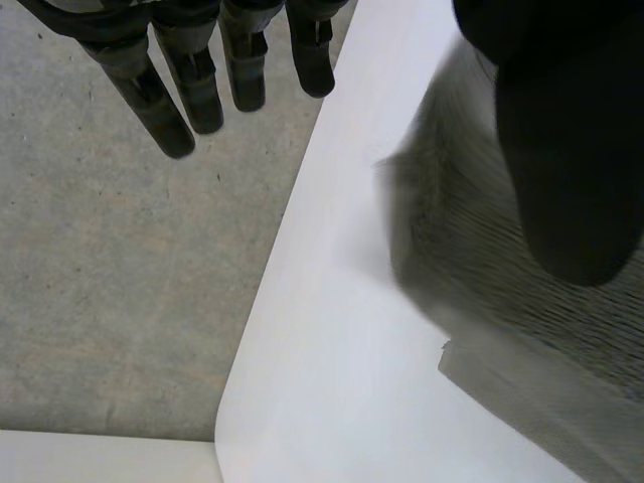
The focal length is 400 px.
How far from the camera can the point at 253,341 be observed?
1.711 feet

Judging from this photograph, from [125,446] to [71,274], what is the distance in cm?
23.2

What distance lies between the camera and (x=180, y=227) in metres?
0.508

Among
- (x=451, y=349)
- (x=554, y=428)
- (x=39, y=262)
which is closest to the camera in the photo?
(x=554, y=428)

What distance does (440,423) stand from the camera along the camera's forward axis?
0.213m

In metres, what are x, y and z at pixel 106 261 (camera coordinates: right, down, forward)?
(-0.265, 0.020, 0.479)

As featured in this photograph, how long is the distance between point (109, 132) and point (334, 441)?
411 mm

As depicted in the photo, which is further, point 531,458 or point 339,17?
point 339,17

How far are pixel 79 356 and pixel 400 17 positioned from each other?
21.33 inches

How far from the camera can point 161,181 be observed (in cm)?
48.8

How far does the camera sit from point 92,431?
508 millimetres

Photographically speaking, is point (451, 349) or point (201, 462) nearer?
point (451, 349)

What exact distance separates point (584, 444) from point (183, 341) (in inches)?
19.10

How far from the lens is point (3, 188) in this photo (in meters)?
0.425

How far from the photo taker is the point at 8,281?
1.450ft

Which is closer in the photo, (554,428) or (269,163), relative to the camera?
(554,428)

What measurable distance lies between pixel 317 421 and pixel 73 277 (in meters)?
0.345

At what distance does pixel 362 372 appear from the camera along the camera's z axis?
287mm

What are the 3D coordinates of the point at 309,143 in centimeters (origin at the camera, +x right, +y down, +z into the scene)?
(-1.9, -14.1, 54.9)

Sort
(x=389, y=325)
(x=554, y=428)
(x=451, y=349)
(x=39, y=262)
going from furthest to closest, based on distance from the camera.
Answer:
(x=39, y=262), (x=389, y=325), (x=451, y=349), (x=554, y=428)

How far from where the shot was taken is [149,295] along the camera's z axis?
507 millimetres

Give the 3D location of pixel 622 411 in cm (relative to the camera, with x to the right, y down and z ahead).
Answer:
(11.0, 6.1, 14.4)

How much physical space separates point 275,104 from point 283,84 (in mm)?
29
